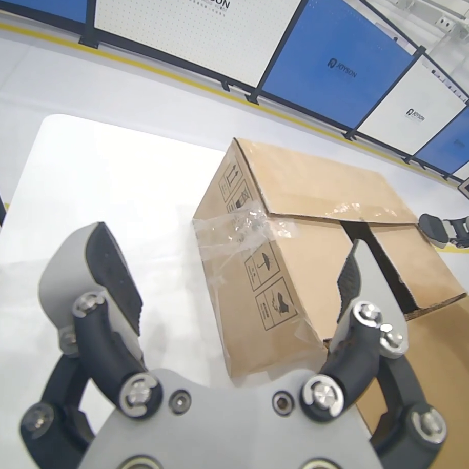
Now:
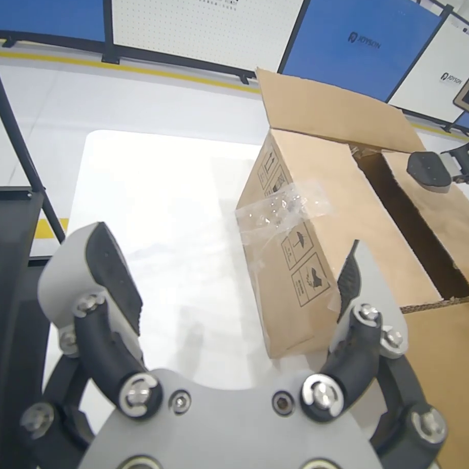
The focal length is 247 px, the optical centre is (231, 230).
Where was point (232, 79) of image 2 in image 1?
[212, 83]
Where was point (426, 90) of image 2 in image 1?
[392, 122]
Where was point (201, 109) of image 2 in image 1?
[179, 109]
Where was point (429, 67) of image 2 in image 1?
[397, 101]
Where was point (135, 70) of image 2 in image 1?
[113, 58]
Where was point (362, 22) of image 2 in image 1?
[342, 51]
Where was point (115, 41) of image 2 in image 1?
[96, 25]
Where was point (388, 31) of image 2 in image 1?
[365, 63]
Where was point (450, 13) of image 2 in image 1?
[423, 54]
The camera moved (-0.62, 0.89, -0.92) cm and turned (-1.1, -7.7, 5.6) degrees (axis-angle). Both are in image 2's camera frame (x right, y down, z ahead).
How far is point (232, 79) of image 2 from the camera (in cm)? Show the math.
Same point in image 1: (212, 83)
Lens distortion: small
With the camera's turn undone = (212, 83) rotated by (1.1, 7.7, -5.6) degrees = (231, 78)
Disparity in x = 231 - 232 = -1 px, too small to triangulate
Depth by eye ≈ 230.6 cm
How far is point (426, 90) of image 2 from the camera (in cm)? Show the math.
Same point in image 1: (392, 122)
Lens distortion: too large to triangulate
Depth by eye ≈ 267.5 cm
